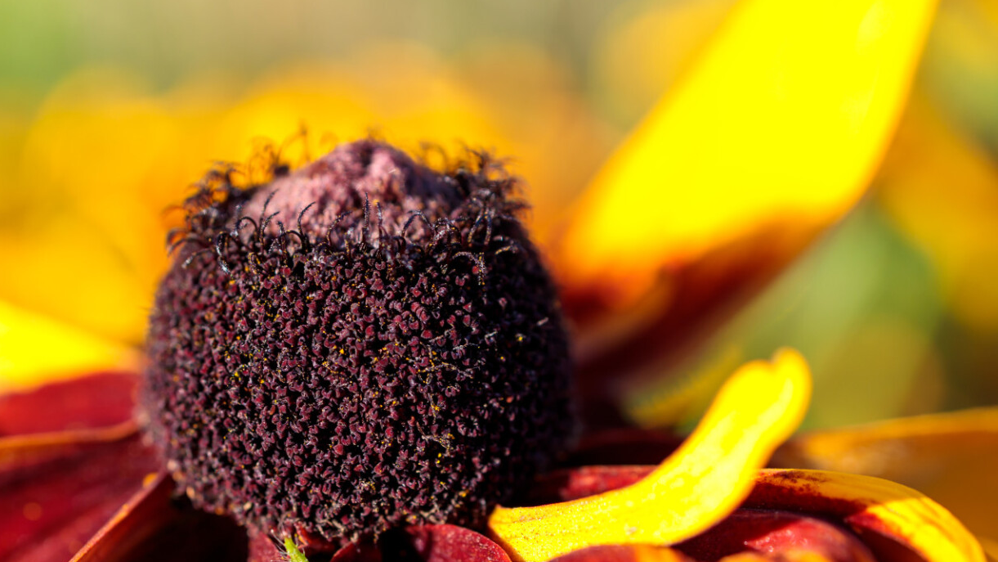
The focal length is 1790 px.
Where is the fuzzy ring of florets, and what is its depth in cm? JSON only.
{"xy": [355, 347], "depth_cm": 8.6}
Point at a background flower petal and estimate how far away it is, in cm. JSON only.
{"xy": [758, 135], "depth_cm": 10.7}
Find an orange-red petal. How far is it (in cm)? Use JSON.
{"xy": [881, 521], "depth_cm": 7.9}
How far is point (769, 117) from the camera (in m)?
0.107
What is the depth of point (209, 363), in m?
0.089
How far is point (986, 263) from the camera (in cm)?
14.2
